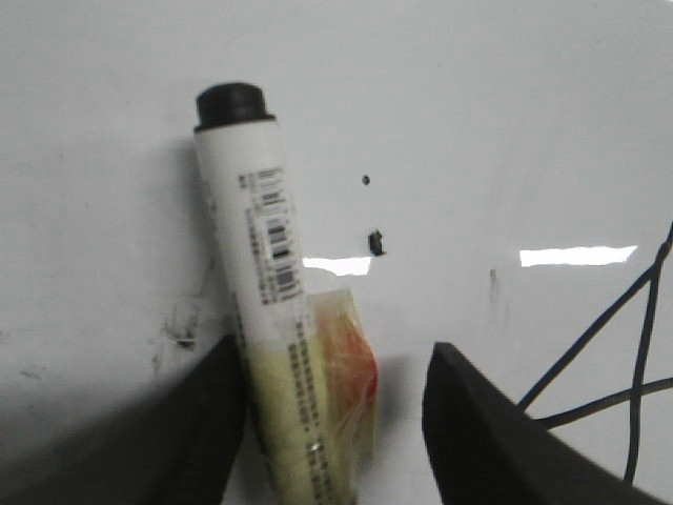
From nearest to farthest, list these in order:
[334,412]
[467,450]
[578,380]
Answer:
[467,450] < [334,412] < [578,380]

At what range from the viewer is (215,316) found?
0.410ft

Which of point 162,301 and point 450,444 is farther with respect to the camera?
point 162,301

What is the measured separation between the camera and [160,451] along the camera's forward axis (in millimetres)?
71

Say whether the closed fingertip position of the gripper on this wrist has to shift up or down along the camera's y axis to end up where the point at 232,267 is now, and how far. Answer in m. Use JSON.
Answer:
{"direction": "up", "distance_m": 0.026}

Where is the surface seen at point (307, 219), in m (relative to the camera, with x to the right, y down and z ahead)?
(-0.007, -0.003, 0.128)

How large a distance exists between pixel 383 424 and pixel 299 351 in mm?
49

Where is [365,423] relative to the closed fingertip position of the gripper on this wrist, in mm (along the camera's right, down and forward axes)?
(7, 13, 8)

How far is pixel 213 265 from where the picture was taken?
12.4cm

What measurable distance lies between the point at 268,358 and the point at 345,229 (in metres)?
0.04

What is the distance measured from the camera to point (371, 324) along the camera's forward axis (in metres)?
0.14

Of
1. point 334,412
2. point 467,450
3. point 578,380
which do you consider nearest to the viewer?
point 467,450

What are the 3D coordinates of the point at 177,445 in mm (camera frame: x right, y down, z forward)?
(-22, 30, 73)

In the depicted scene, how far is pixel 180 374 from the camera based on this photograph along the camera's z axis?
0.12m

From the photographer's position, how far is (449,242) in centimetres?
13.9

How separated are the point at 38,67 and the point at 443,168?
0.10 m

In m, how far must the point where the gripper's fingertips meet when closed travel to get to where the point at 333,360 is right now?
0.004

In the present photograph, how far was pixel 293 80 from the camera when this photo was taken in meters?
0.12

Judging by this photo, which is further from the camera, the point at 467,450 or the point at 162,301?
the point at 162,301

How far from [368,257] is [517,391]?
0.200ft

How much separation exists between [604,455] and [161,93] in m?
0.16

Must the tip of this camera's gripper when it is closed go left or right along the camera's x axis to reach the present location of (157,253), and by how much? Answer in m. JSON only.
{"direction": "left", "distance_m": 0.041}

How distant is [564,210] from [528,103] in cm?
3.2

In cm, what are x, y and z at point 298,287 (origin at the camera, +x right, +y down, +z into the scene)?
(-0.8, 1.1, 10.3)

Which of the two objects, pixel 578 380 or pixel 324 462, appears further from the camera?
pixel 578 380

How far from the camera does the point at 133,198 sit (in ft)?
0.39

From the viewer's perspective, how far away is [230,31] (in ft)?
0.39
